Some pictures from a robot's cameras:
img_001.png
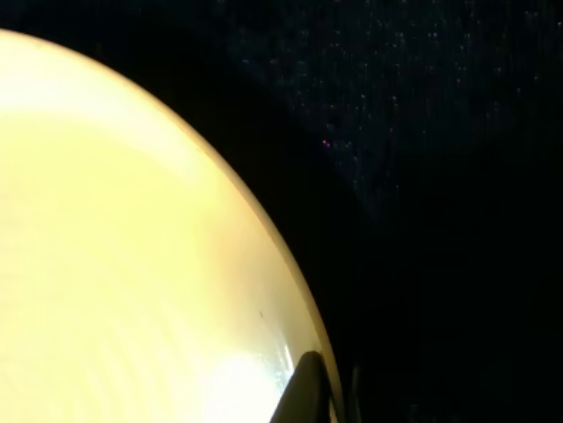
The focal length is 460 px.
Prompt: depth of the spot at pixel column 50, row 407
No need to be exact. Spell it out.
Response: Twelve centimetres

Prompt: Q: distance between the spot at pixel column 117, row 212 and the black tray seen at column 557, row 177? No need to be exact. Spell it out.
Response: Ten centimetres

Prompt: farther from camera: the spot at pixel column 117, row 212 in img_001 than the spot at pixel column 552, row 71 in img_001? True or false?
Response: True

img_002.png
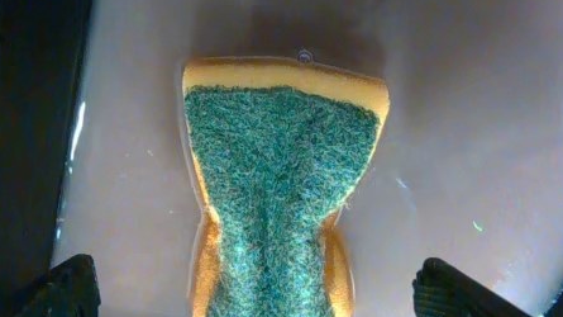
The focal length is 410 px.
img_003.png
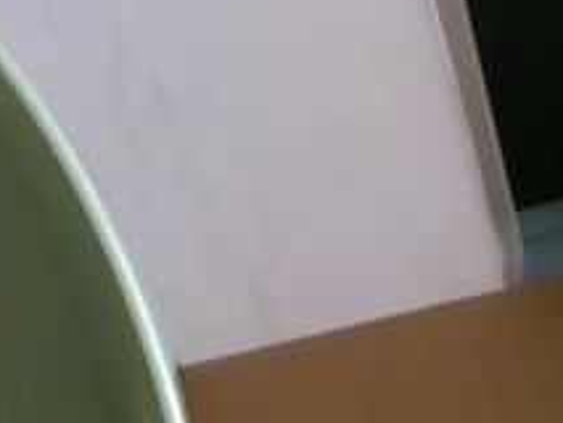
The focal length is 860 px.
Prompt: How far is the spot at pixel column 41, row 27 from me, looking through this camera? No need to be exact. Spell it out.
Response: Fifty-nine centimetres

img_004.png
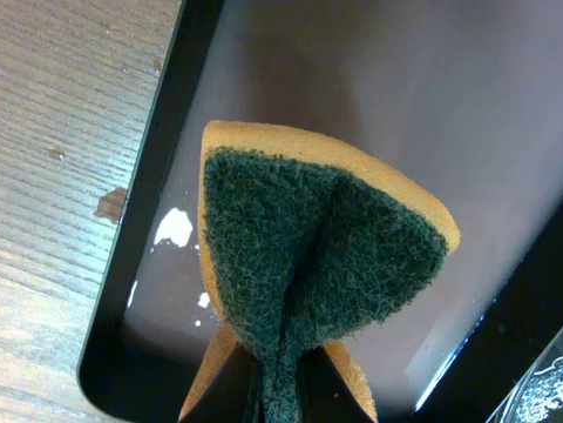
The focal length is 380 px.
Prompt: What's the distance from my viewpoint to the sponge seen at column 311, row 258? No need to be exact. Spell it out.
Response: Nine centimetres

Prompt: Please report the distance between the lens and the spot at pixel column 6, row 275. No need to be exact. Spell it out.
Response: Nineteen centimetres

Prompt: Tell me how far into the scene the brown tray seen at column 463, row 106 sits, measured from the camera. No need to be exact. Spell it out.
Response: Seventeen centimetres

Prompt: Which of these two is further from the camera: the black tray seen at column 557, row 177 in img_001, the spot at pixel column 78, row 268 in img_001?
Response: The spot at pixel column 78, row 268 in img_001

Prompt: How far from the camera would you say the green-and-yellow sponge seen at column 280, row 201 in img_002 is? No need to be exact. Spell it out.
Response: Eleven centimetres

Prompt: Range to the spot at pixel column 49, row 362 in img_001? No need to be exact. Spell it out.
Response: Twelve centimetres

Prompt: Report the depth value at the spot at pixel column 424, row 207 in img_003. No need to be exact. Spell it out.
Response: Eighty-one centimetres

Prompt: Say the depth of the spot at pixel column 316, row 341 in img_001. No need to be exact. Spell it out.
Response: Ten centimetres

